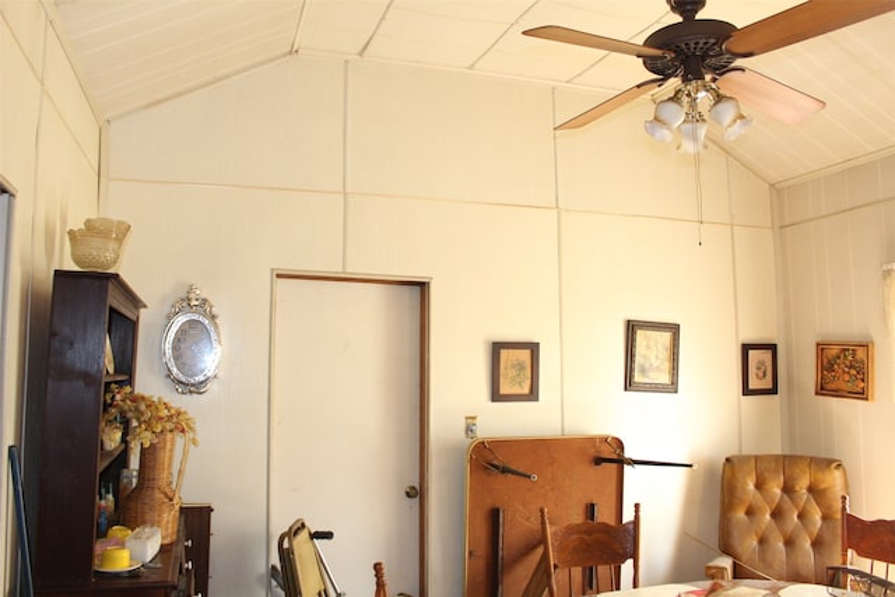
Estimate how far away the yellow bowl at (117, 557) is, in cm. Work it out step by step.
Opposite edges: (100, 559), (130, 559)
Real size ≈ 9.8 cm
Apparent size = 130 - 100 = 30 px
Focal length ≈ 750 px
Distance from the camera = focal length × real size / apparent size = 750 × 9.8 / 30 = 245.0 cm
